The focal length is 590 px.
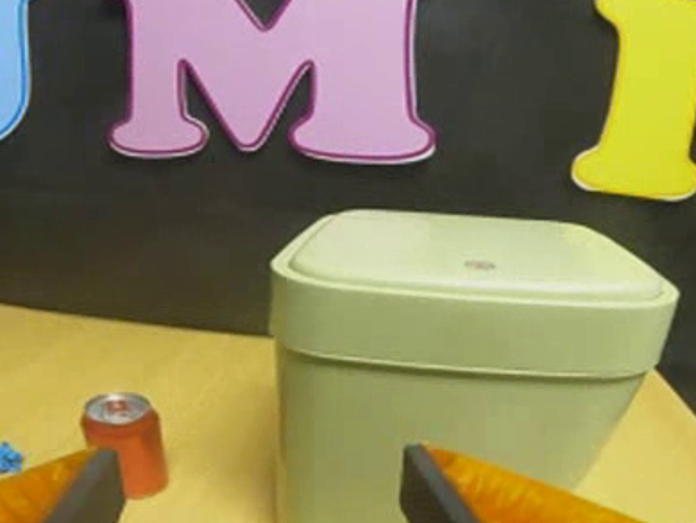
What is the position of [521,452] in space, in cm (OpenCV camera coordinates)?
(10.5, 12.5, 30.4)

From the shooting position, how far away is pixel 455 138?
607 millimetres

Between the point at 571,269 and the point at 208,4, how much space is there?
488 mm

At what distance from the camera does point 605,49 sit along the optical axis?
53.6 centimetres

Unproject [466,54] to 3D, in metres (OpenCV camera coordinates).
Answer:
(0.133, -0.246, 0.558)

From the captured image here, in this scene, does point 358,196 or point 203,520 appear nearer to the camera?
point 203,520

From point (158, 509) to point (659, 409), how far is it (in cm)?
59.2

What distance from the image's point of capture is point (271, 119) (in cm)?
60.9

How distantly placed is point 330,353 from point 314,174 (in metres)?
0.400

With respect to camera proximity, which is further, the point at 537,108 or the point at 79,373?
the point at 79,373

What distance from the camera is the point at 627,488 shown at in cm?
46.9

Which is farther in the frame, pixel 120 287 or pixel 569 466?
pixel 120 287

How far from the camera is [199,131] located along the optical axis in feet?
2.039

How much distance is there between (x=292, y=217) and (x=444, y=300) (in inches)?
17.25

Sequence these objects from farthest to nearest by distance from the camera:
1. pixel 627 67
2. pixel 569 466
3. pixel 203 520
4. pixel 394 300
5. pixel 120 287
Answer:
pixel 120 287 → pixel 627 67 → pixel 203 520 → pixel 569 466 → pixel 394 300

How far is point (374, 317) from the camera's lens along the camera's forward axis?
0.270 metres

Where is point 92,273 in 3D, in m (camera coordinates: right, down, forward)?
(-0.378, 0.021, 0.776)

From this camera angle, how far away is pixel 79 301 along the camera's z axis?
82.0 cm

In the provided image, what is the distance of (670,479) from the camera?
0.470 metres

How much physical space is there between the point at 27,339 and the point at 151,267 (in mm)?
257

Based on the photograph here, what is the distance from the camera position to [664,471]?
1.590 feet

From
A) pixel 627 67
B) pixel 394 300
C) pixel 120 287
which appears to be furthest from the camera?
pixel 120 287

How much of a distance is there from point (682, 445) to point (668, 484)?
3.48 inches
